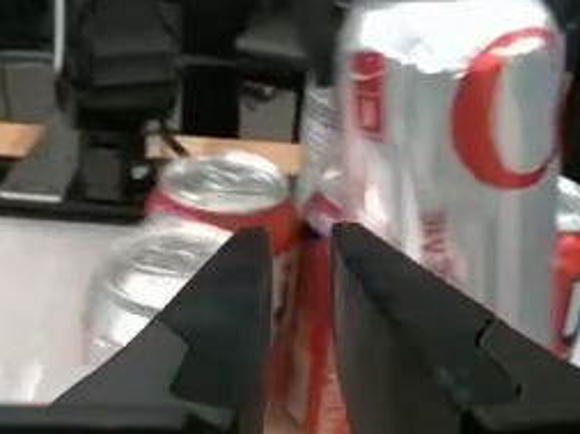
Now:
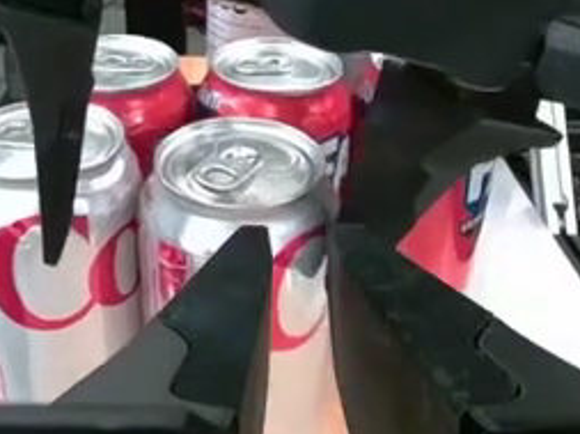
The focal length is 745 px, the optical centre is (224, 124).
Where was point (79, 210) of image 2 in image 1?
hidden
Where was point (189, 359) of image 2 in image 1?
on the gripper
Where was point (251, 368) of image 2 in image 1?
on the gripper
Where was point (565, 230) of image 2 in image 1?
out of view
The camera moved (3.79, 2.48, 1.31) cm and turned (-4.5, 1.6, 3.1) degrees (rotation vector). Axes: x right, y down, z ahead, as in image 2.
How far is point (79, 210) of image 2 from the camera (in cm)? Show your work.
In image 1: hidden, so can't triangulate
Depth by eye ≈ 22.8 cm
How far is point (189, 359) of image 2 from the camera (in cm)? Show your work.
In image 1: it moves with the camera, so can't triangulate
Depth by eye ≈ 6.5 cm
